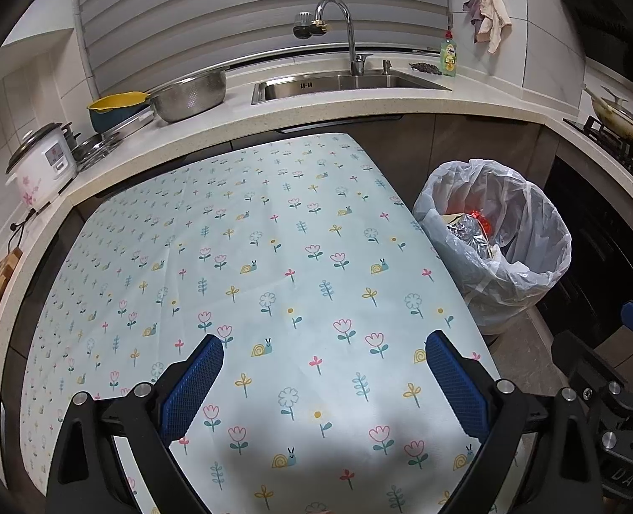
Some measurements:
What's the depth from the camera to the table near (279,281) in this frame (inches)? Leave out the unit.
10.2

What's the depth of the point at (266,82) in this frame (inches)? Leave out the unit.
32.2

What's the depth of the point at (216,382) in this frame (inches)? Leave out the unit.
7.6

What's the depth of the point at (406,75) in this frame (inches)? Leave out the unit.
30.0

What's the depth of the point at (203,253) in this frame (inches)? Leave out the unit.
11.9

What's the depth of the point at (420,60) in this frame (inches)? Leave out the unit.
33.9

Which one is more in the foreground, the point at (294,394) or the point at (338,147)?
point at (294,394)

